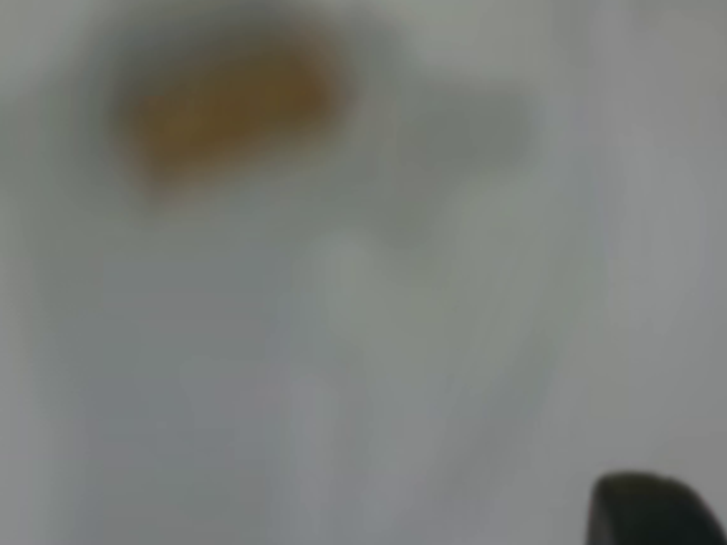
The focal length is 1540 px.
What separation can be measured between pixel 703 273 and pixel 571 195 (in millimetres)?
46

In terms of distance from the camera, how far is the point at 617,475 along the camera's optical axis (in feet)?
1.556

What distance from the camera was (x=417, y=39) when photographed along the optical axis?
17.64 inches

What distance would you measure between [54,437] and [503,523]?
13.9 centimetres

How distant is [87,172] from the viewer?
0.448 metres

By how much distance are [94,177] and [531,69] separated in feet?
0.431

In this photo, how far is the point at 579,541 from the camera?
1.571 ft

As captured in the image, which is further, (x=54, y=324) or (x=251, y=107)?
(x=54, y=324)

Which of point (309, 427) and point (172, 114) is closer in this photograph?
point (172, 114)

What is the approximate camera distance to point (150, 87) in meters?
0.435

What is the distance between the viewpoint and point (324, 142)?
451 mm

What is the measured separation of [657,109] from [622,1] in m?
0.033

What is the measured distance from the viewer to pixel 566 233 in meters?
0.461

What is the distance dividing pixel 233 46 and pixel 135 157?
0.161 ft

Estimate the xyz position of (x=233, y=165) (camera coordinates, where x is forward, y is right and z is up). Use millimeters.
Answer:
(452, -38, 32)

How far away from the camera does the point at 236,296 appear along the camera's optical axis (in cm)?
45.8

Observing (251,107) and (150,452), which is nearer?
(251,107)

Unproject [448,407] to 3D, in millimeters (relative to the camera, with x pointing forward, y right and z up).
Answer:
(469, 25, -41)

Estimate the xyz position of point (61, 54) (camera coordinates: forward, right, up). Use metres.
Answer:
(0.442, -0.087, 0.063)

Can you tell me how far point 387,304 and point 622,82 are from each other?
0.094m

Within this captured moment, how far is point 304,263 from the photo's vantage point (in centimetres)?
45.8
